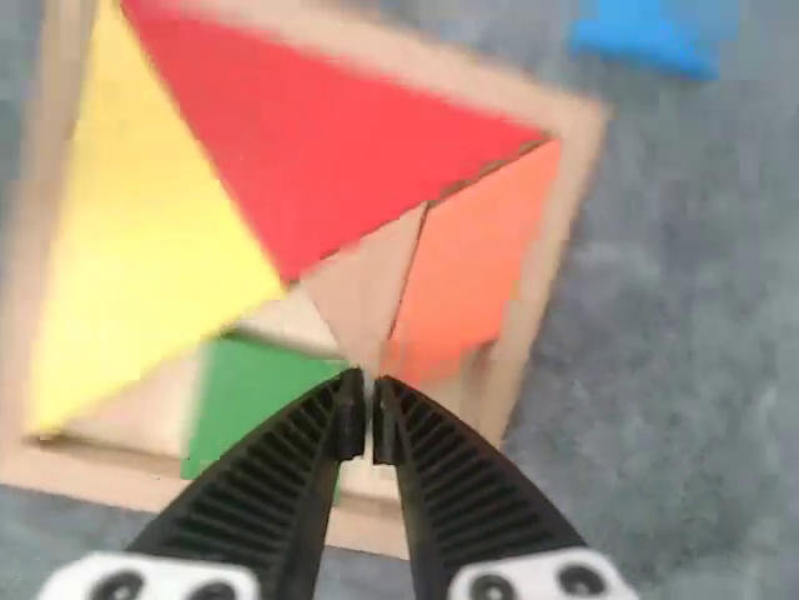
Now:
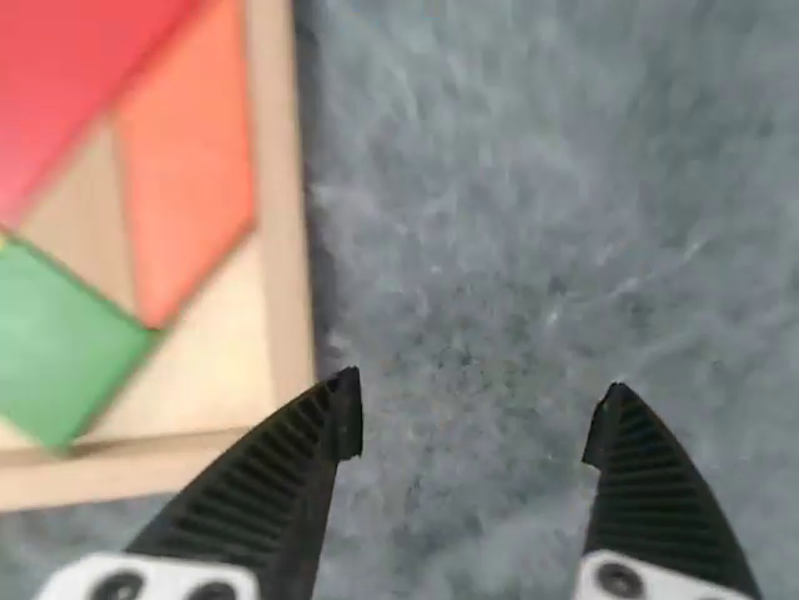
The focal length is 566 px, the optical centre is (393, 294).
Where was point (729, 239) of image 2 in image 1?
out of view
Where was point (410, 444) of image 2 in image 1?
[607, 486]
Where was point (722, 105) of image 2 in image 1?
out of view
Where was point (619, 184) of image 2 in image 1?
out of view
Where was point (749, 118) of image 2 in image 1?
out of view
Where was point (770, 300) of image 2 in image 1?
out of view
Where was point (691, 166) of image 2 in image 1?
out of view
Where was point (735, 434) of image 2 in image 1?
out of view
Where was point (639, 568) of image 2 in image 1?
on the gripper
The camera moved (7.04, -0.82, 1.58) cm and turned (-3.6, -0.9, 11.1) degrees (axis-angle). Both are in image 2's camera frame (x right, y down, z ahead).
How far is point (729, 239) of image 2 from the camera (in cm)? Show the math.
Match in image 1: out of view, so can't triangulate
Estimated depth ~ 15.7 cm
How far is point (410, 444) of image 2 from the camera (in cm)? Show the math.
Match in image 1: (607, 486)
Lens distortion: small
Corrected for the turn = (607, 486) rotated by (3.6, 0.9, -11.1) degrees = (643, 404)
Shift in x = 643 - 410 = 233 px
Pixels from centre = 643 - 393 = 250 px
Depth = (focal length * move right - pixels from centre * move ahead) / shift = (566 * 7.04 - 250 * 1.58) / 233 = (3984.64 - 395) / 233 = 3589.64 / 233 = 15.4 cm
